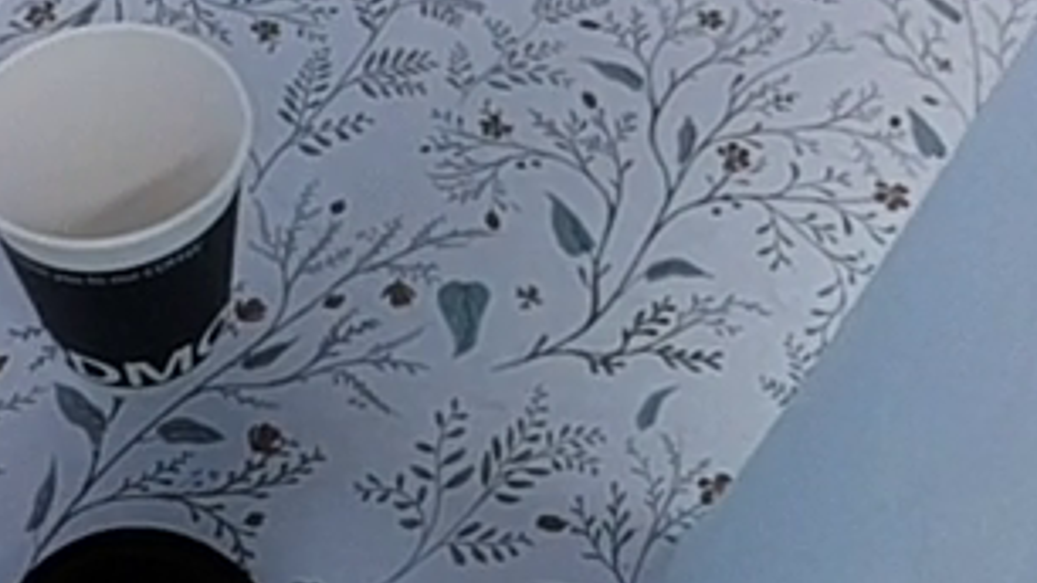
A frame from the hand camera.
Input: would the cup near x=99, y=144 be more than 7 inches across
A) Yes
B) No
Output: B
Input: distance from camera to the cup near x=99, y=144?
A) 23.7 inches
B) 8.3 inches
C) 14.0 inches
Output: C
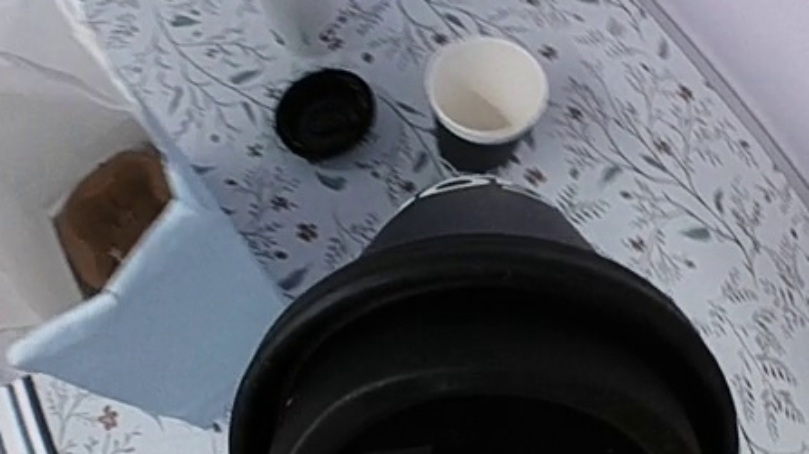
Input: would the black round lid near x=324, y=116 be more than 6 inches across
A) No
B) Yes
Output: A
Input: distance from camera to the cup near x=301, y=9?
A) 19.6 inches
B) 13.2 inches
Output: A
